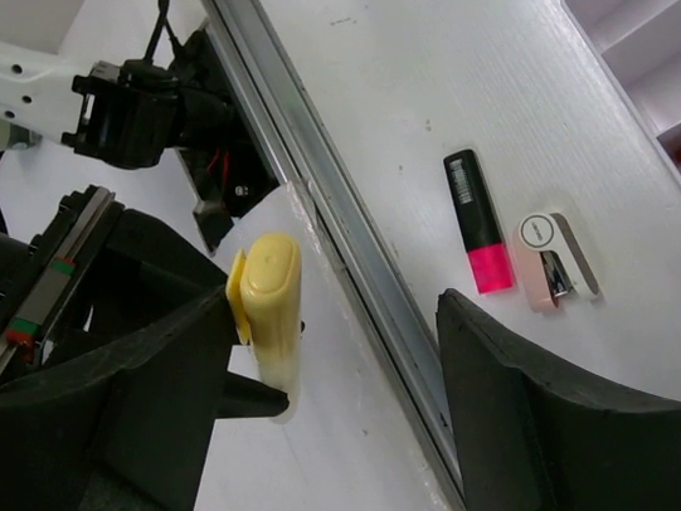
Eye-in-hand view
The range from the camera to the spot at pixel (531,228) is 32 centimeters.
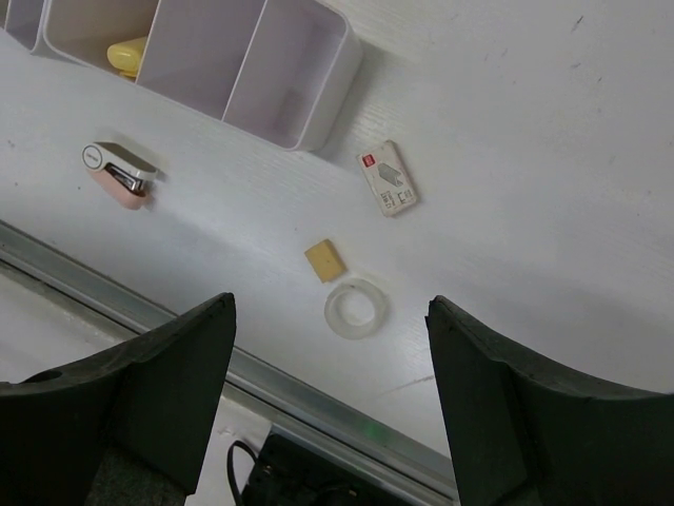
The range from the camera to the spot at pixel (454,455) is 11 centimeters.
